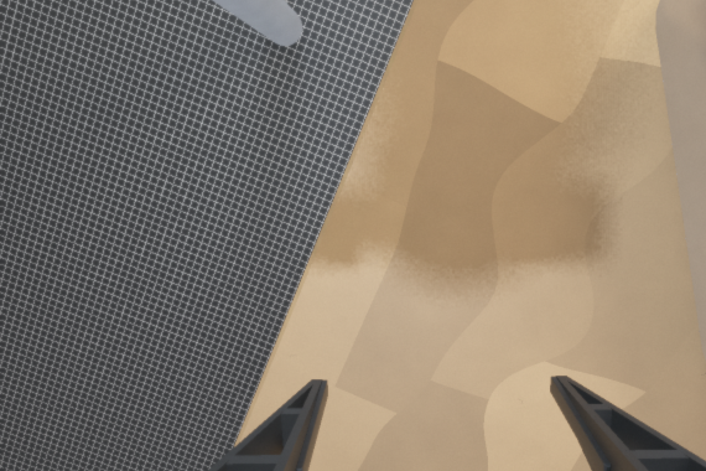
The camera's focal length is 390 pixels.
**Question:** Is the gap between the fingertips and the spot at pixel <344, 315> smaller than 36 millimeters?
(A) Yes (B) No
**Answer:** (B) No

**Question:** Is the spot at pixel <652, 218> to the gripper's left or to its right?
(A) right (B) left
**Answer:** (A) right

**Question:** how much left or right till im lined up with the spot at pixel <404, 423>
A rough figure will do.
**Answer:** 9 millimeters to the left.

